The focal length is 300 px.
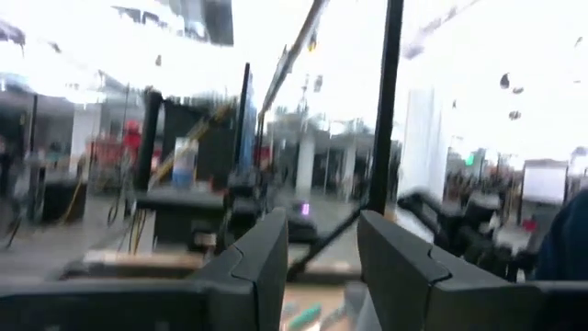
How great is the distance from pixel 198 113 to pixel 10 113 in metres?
3.585

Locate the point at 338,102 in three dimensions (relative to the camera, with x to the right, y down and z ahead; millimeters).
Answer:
(619, -954, 4387)

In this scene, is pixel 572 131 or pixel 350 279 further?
pixel 572 131

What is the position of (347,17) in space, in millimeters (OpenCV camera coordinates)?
(686, -2012, 3964)

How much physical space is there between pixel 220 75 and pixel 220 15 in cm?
77.3

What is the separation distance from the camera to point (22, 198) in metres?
3.461

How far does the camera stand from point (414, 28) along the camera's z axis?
3.607 m

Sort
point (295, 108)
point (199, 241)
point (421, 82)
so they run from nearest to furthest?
point (199, 241) → point (421, 82) → point (295, 108)

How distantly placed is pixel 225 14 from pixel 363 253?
441.8cm

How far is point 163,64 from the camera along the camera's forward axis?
4080 millimetres

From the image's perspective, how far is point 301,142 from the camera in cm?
448.3

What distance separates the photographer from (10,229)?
3210 millimetres

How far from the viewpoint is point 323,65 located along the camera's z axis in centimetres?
426.6

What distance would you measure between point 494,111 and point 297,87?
2.756 metres

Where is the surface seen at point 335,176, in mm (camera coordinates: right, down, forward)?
(590, 132, 4479)

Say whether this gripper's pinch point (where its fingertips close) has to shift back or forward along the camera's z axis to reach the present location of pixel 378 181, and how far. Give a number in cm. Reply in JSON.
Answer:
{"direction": "forward", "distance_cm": 59.9}

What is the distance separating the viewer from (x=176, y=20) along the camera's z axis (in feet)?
13.089

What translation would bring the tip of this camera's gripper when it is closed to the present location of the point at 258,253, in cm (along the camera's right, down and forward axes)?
(-1.9, 0.1, -3.9)

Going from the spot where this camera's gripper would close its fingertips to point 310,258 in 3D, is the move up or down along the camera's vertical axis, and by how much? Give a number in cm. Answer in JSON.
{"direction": "down", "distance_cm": 22.2}

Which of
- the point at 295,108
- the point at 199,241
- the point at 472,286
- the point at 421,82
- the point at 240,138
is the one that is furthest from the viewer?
the point at 295,108

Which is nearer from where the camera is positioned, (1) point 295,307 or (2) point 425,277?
(2) point 425,277

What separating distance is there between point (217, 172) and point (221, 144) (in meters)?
0.143

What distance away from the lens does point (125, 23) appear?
395.4cm

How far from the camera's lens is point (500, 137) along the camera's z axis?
13.435ft

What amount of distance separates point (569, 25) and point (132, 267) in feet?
15.818

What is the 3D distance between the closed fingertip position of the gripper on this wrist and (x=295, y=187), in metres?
4.370
